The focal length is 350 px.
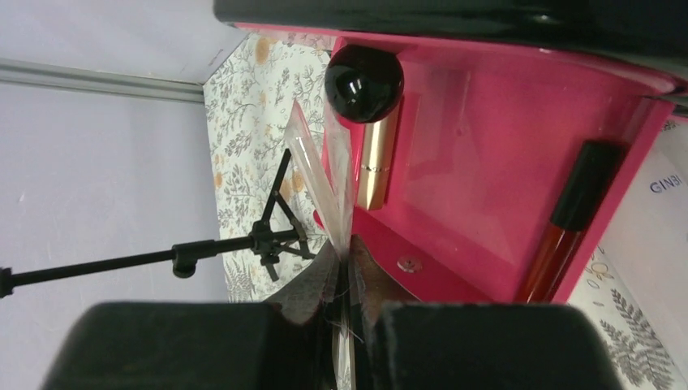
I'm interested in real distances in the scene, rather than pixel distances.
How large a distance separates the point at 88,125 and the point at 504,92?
2.190 feet

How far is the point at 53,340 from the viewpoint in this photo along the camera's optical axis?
1.710 feet

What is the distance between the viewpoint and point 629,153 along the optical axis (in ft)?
0.38

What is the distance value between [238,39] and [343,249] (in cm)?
53.0

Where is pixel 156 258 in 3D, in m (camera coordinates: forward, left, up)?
(0.326, 0.178, -0.056)

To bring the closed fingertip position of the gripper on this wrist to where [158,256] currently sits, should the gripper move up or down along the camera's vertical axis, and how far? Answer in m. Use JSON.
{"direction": "down", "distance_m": 0.036}

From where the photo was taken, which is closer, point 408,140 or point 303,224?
point 408,140

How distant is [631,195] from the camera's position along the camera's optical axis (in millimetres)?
164

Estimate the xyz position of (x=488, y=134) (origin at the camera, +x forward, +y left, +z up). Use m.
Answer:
(0.183, -0.074, 0.034)

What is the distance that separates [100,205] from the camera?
58.2 centimetres

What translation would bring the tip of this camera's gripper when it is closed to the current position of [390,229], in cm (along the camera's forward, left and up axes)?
(10.0, -3.2, -0.3)

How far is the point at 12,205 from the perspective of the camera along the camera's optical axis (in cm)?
51.3

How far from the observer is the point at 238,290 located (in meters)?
0.62

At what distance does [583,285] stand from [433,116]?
14.1 centimetres

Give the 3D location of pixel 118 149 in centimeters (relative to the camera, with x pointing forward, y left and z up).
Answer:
(61.2, 40.2, 8.8)

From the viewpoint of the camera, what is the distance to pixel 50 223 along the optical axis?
21.17 inches

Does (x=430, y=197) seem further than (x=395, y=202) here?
No

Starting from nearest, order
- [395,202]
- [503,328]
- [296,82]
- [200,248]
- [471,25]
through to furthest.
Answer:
[503,328], [471,25], [395,202], [200,248], [296,82]

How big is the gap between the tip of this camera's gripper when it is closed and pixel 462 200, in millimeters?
90

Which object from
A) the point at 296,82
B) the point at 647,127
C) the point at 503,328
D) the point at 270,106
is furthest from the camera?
the point at 270,106

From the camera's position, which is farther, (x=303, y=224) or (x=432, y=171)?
(x=303, y=224)

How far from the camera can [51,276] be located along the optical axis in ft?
0.90

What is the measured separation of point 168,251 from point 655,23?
1.197 feet

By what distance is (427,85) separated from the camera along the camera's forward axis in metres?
0.20

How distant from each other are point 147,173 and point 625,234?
688mm

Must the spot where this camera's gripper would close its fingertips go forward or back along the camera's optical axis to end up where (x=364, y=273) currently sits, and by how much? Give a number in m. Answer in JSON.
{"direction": "back", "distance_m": 0.052}

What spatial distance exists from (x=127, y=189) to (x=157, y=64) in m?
0.22
